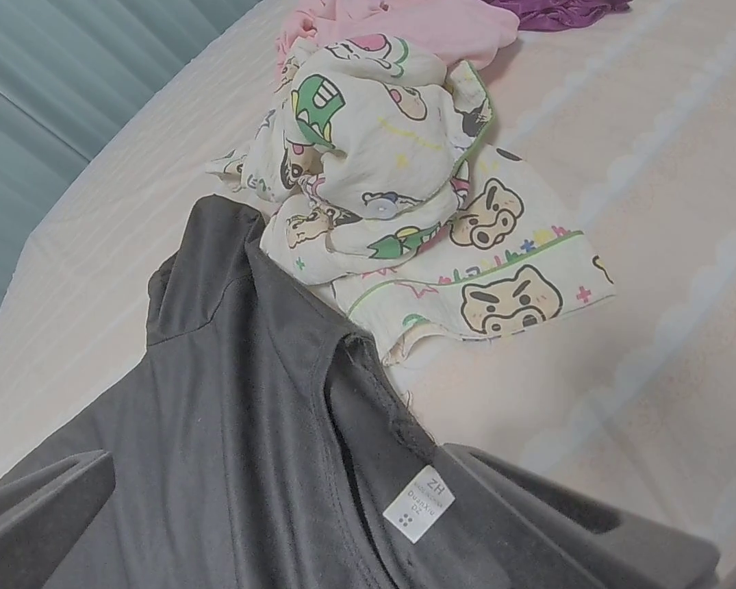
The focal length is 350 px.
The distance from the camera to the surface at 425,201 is 7.6 inches.
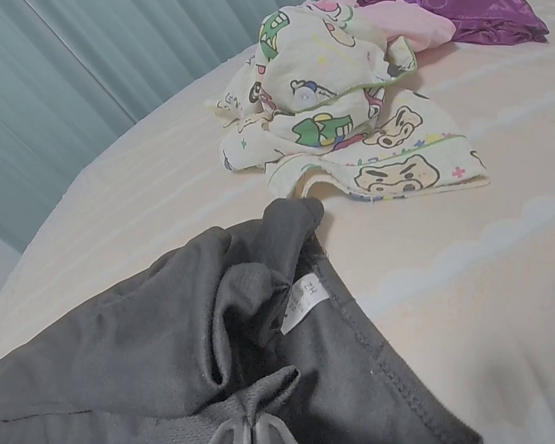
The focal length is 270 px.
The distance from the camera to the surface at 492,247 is 4.4 inches.
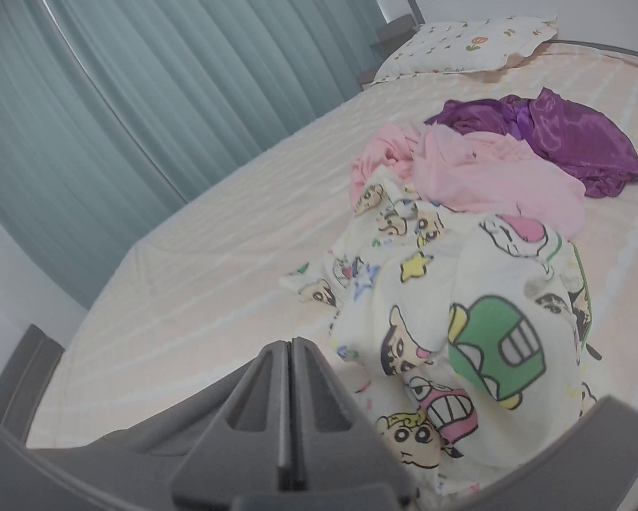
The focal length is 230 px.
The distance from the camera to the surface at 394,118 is 20.1 inches.
